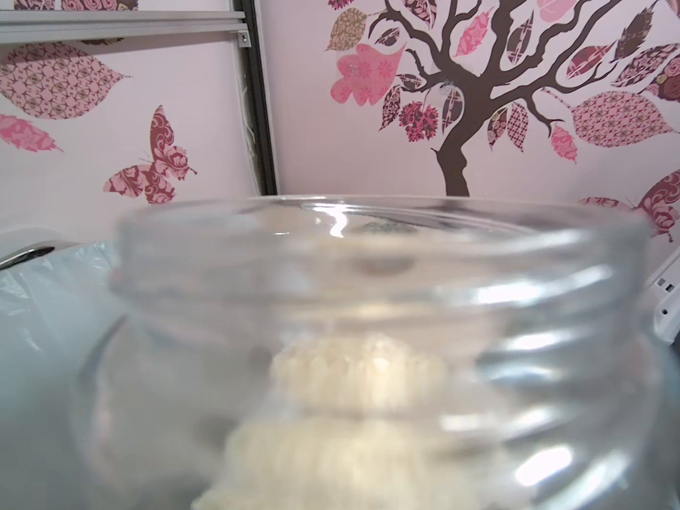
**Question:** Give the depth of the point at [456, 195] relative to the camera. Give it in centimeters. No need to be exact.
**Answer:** Seen from the camera, the point at [456, 195] lies at a depth of 74 centimeters.

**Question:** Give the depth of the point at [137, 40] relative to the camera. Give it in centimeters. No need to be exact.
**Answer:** Seen from the camera, the point at [137, 40] lies at a depth of 57 centimeters.

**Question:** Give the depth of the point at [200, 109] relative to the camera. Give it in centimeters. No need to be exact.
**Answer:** Seen from the camera, the point at [200, 109] lies at a depth of 72 centimeters.

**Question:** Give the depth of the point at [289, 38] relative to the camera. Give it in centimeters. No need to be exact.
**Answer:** Seen from the camera, the point at [289, 38] lies at a depth of 72 centimeters.

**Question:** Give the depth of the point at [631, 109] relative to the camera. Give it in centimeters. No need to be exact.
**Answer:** Seen from the camera, the point at [631, 109] lies at a depth of 54 centimeters.

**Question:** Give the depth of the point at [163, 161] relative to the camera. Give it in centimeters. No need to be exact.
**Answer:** Seen from the camera, the point at [163, 161] lies at a depth of 67 centimeters.

